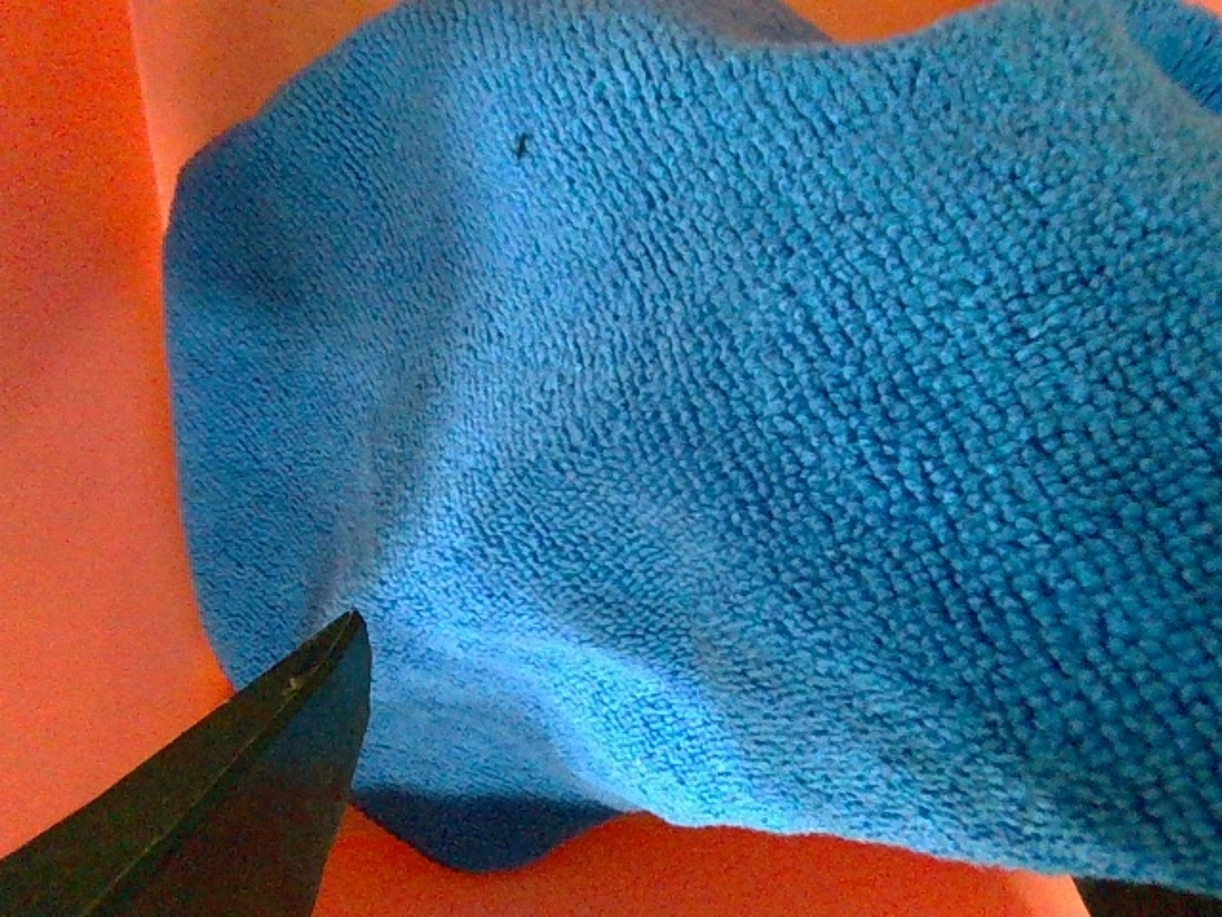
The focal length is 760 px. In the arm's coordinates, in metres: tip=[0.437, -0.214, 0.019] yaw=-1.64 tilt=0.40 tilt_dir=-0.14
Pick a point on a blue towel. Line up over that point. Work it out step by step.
Blue towel: pixel (764, 421)
Going straight down, the gripper lands at: (671, 638)
Offset right in the picture ≈ 0.005 m
Offset up in the picture ≈ 0.030 m
Picture right, in the arm's axes = (cos(yaw), sin(yaw)) = (cos(-1.64), sin(-1.64)) = (-0.069, -0.998)
Picture up, in the arm's axes = (-sin(yaw), cos(yaw)) = (0.998, -0.069)
Move = offset right * picture right + offset up * picture up = 0.005 * (-0.069, -0.998) + 0.030 * (0.998, -0.069) = (0.030, -0.007) m
Target = tip + move = (0.437, -0.214) + (0.030, -0.007) = (0.467, -0.221) m
Length of the move = sqrt(0.030^2 + (-0.007)^2) = 0.031 m
Already lined up (within 0.02 m)? 0.031 >= 0.02, so no
